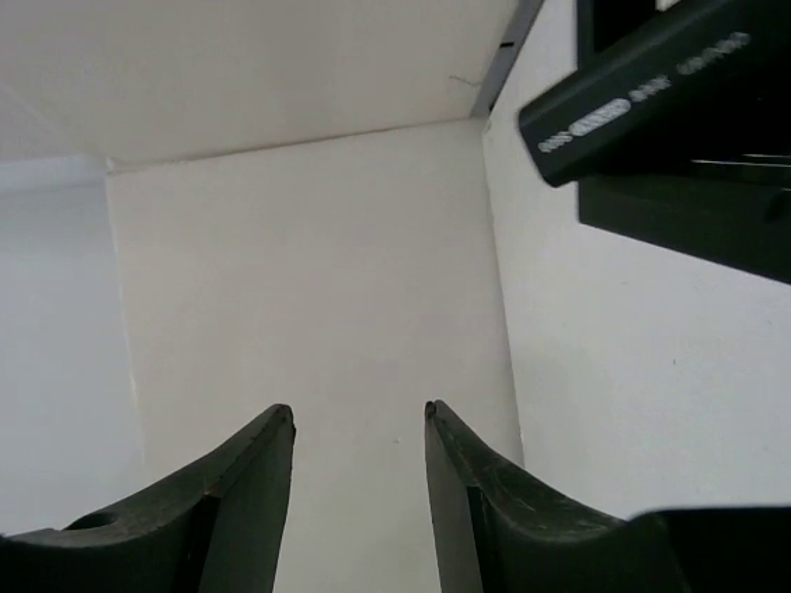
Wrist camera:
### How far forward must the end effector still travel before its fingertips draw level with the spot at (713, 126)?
About 32 millimeters.

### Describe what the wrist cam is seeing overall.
The view is mostly plain, pale surfaces meeting at edges, with a few small marks and a grey strip near the top. Dark gripper fingers come in from the bottom, and a black object with light markings on it juts in at the upper right.

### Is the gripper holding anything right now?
No, nothing between the fingers.

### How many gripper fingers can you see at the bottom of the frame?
There are two gripper fingers.

